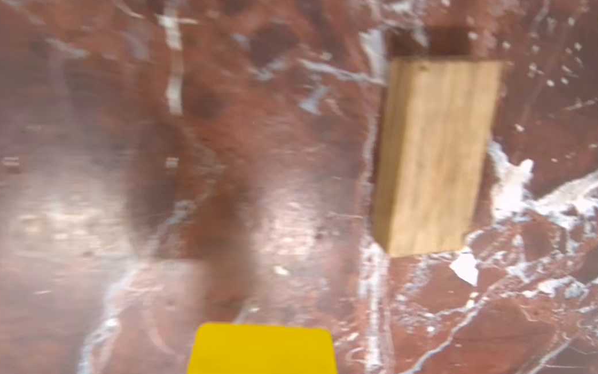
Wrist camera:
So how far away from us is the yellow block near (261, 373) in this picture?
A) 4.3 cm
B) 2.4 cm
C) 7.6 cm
C
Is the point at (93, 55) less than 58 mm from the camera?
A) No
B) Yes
A
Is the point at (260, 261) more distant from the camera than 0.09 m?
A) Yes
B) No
A
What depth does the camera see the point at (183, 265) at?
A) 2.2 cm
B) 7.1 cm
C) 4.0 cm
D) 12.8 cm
D
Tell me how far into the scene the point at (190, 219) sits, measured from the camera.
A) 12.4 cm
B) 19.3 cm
A
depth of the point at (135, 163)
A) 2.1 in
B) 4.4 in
B
